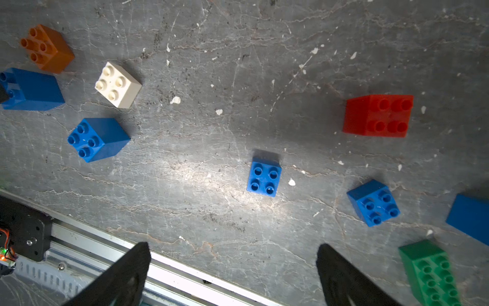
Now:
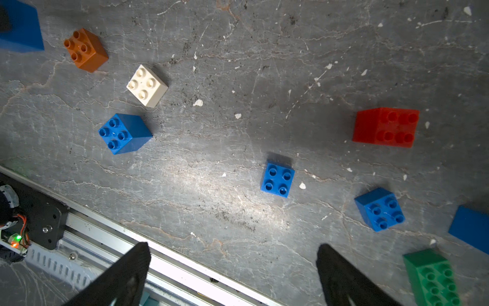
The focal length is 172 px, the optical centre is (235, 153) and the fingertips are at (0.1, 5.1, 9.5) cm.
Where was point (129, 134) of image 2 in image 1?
[101, 139]
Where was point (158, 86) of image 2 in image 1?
[129, 84]
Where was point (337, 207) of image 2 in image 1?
[329, 202]
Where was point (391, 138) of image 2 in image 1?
[383, 128]
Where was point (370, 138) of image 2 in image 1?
[360, 129]
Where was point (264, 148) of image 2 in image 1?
[249, 144]
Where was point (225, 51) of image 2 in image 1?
[200, 41]
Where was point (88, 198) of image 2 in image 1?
[70, 207]
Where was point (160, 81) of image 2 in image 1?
[132, 79]
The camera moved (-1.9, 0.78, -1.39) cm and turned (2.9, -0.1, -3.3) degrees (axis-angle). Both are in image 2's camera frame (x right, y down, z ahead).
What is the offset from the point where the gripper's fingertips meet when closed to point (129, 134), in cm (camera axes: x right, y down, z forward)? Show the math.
Same point in image 1: (101, 139)
Lens distortion: small
Without the rotation = (101, 139) rotated by (-2.9, 0.1, 3.3) degrees = (103, 140)
Shift in x = 103 - 129 = -26 px
Pixels from centre = 103 - 235 = -132 px
Depth = (focal length · move right - pixels from centre · move ahead) / shift = (172 · (-1.9) - (-132) · (-1.39)) / (-26) = (-326.8 - 183.48) / (-26) = -510.28 / (-26) = 19.6 cm
Right of the camera ≈ -12.1 cm
Down from the camera ≈ -2.0 cm
Offset = (right, down, depth) - fingertips = (-12.1, -2.0, 19.6) - (0.1, 5.1, 9.5) = (-12.2, -7.1, 10.1) cm
Would the fingertips close on that exact spot? no
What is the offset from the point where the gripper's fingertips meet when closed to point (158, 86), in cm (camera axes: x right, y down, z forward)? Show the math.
Same point in image 1: (129, 84)
Lens distortion: small
Without the rotation = (129, 84) rotated by (-2.9, 0.1, 3.3) degrees = (135, 88)
Shift in x = 135 - 158 = -23 px
Pixels from centre = 135 - 235 = -100 px
Depth = (focal length · move right - pixels from centre · move ahead) / shift = (172 · (-1.9) - (-100) · (-1.39)) / (-23) = (-326.8 - 139) / (-23) = -465.8 / (-23) = 20.3 cm
Right of the camera ≈ -9.1 cm
Down from the camera ≈ -7.4 cm
Offset = (right, down, depth) - fingertips = (-9.1, -7.4, 20.3) - (0.1, 5.1, 9.5) = (-9.2, -12.5, 10.8) cm
Would the fingertips close on that exact spot? no
